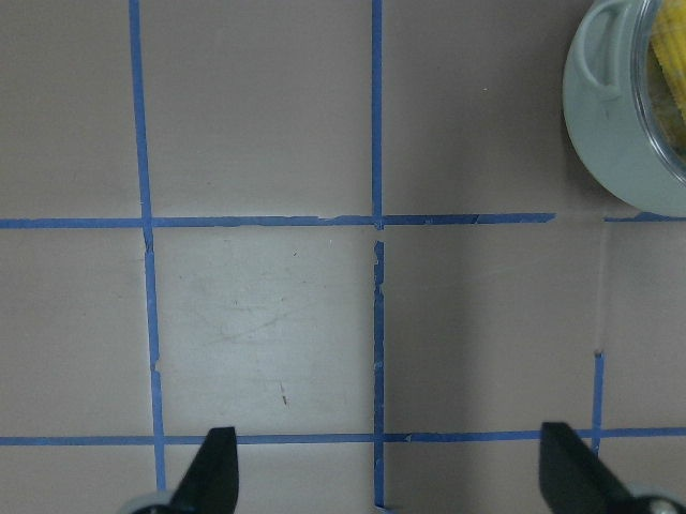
How far into the scene is the point at <453, 343>, counting from the camera? (in cm) Reply in plain English.
Maybe 54.0 centimeters.
From where the camera stands, is the point at <658, 170> or the point at <421, 378> closer? Reply in plain English.
The point at <658, 170> is nearer.
Estimate how far the point at <18, 421> lies from the point at <383, 274> in the physical scene. (in cm) Reply in plain English.
Approximately 43.3 centimeters.
Depth to the point at <18, 421>, please. (in cm) Reply in plain English.
About 54.6 centimeters from the camera.
Checking: how far is the point at <62, 70> from my camera right now? (in cm) Reply in plain English.
Close to 50.0 centimeters.
Roughly how far is the point at <62, 70> from the point at <658, 170> in the actual scene? (in cm) Reply in plain English.
roughly 56.3 centimeters
In this picture, how far from the camera is the point at <524, 428>? (in cm) Reply in plain English.
Close to 55.3 centimeters.
